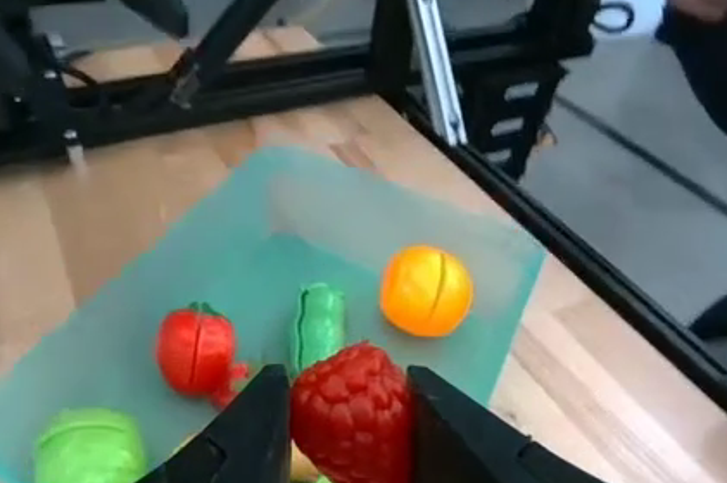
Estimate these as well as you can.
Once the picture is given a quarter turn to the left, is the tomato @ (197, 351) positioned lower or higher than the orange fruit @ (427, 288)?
lower

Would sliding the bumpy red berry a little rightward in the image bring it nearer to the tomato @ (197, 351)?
no

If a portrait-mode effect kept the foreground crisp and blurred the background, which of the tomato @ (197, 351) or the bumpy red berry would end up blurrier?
the tomato

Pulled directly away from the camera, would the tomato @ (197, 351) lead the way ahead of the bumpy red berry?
yes

